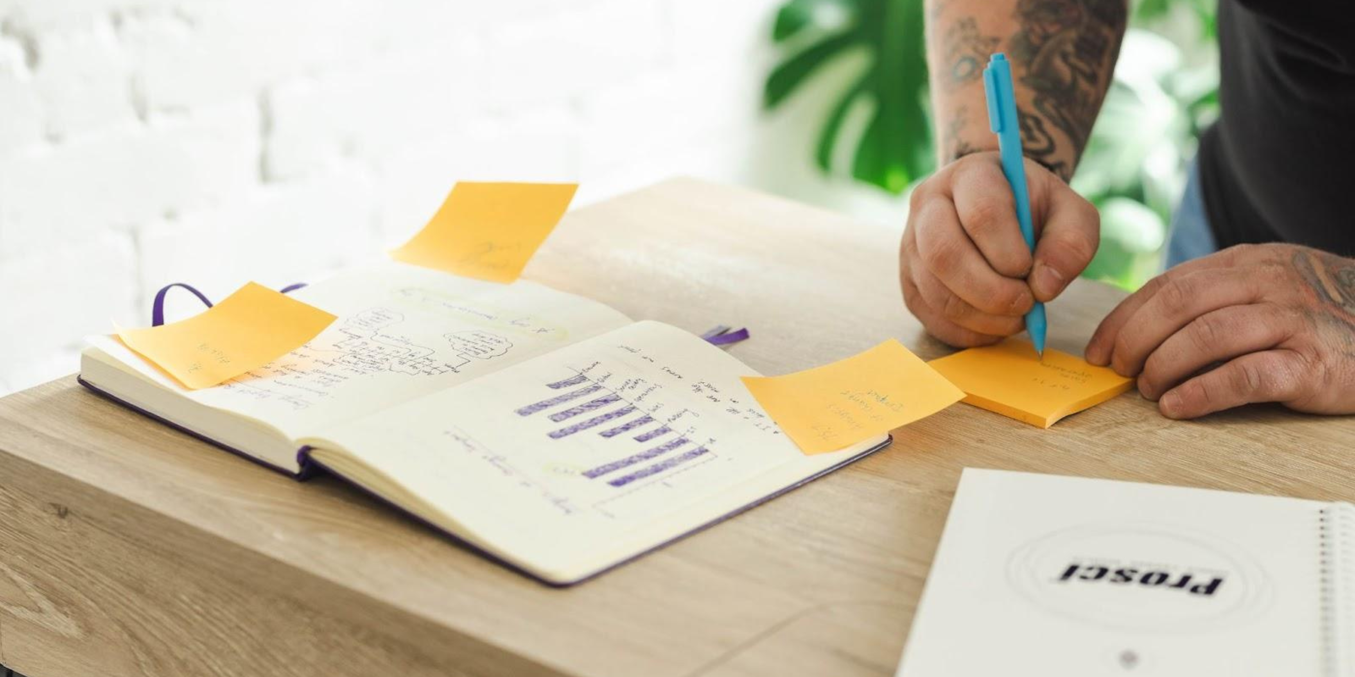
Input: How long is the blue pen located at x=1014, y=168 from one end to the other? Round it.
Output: 14 centimetres
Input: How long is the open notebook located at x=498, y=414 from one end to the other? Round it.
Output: 33 centimetres
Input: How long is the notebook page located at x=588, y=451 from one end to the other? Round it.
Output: 22 centimetres
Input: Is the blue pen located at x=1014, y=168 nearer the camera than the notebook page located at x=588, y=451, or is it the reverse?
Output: the notebook page
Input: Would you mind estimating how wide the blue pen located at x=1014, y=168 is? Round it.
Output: 1 centimetre
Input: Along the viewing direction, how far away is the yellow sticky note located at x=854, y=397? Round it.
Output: 91 centimetres
